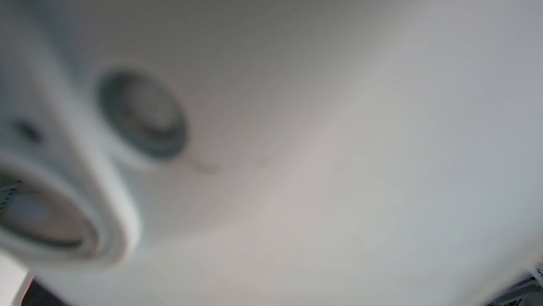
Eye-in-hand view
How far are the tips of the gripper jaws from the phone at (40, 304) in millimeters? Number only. 306
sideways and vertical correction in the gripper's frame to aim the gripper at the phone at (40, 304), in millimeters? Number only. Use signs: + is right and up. (-248, -153)
